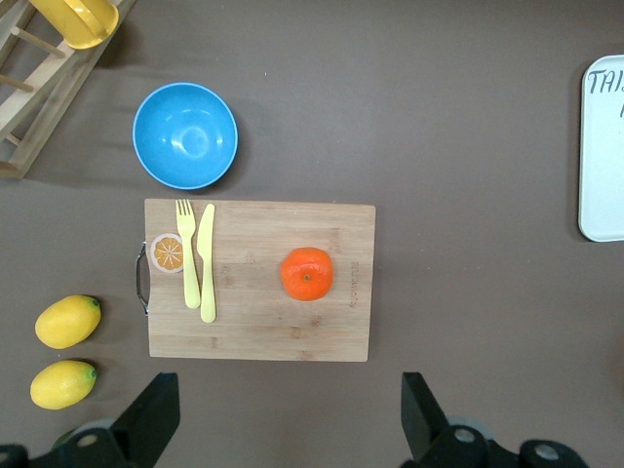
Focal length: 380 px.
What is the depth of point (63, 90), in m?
0.509
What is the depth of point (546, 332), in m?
0.586
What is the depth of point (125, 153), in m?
0.535
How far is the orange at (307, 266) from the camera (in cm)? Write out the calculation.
Real size: about 7.3 cm
Edge pixels: (307, 247), (307, 300)
Apparent size = 300 - 247 = 53 px
Distance from the camera = focal length * real size / apparent size = 380 * 7.3 / 53 = 52.3 cm
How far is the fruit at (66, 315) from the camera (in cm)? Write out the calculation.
Real size: about 6.3 cm
Edge pixels: (58, 301), (80, 341)
Apparent size = sqrt((80 - 58)^2 + (341 - 301)^2) = 46 px
Distance from the camera = focal length * real size / apparent size = 380 * 6.3 / 46 = 52.0 cm
